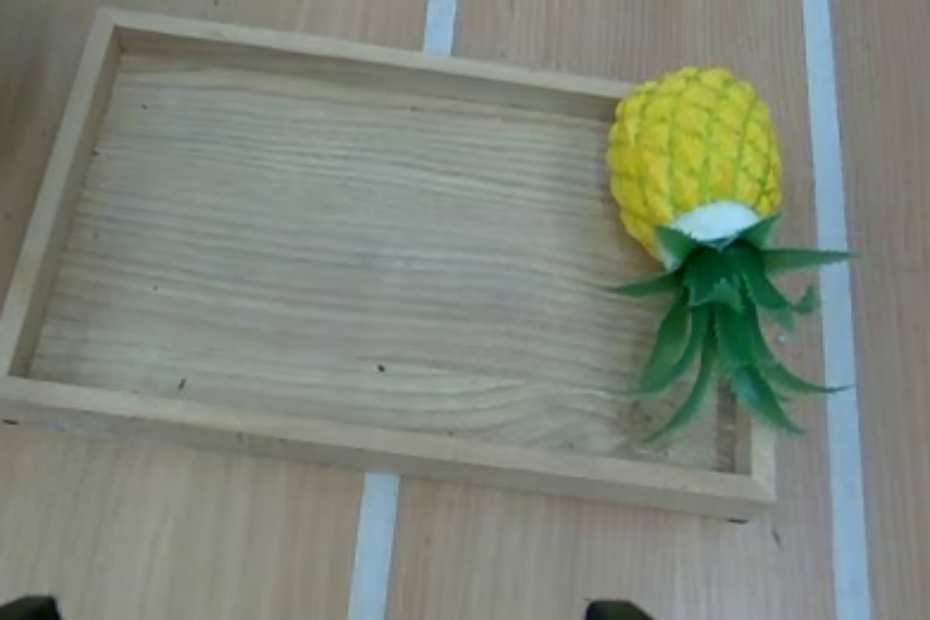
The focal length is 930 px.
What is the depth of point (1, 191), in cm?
34.7
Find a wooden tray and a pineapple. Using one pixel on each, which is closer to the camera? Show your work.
Wooden tray: pixel (311, 249), depth ≈ 33.8 cm
Pineapple: pixel (697, 168), depth ≈ 29.6 cm
Depths: 29.6 < 33.8
Closer: pineapple
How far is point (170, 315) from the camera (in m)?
0.325
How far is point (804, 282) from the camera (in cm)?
35.7
